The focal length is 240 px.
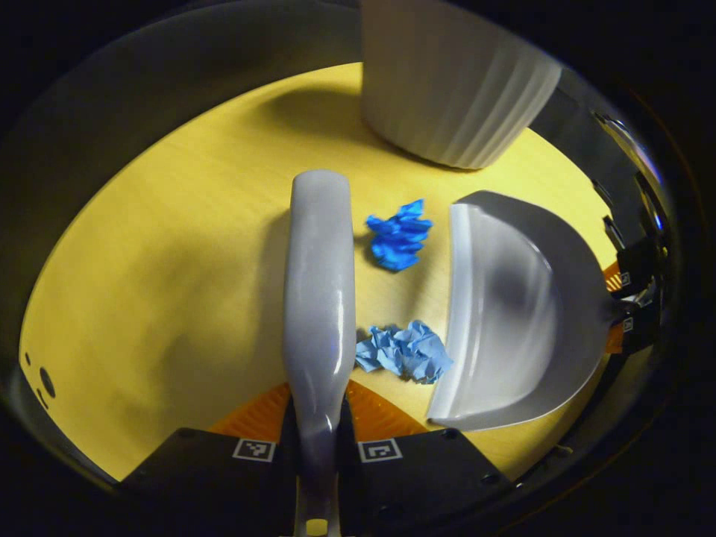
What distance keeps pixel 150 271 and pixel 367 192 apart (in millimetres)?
204

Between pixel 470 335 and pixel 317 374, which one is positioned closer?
pixel 317 374

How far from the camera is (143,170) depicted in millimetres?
169

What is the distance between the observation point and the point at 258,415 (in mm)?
81

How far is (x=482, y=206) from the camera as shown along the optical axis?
0.205 meters

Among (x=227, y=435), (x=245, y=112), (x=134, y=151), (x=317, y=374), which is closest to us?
(x=227, y=435)

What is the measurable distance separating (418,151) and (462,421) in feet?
0.935

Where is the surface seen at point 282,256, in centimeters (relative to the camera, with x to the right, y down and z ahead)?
(-5.4, -1.0, 16.6)

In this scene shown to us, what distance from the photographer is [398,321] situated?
0.535 feet

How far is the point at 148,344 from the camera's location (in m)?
0.121

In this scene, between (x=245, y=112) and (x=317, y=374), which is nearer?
(x=317, y=374)

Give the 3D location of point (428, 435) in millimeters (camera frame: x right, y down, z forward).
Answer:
(30, 70, 66)

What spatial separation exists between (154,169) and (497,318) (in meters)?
0.385

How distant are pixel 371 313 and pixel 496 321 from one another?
0.111 meters

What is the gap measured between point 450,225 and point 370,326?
123 mm

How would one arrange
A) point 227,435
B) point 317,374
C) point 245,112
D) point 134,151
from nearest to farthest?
point 227,435 < point 317,374 < point 134,151 < point 245,112

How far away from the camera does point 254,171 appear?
19.2cm

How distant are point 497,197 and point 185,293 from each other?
28.4cm

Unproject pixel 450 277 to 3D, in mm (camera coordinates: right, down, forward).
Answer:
(75, 7, 181)

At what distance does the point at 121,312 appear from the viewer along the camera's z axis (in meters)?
0.122

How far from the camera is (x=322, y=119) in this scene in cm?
23.4

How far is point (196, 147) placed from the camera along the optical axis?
0.191 metres

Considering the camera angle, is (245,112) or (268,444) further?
(245,112)
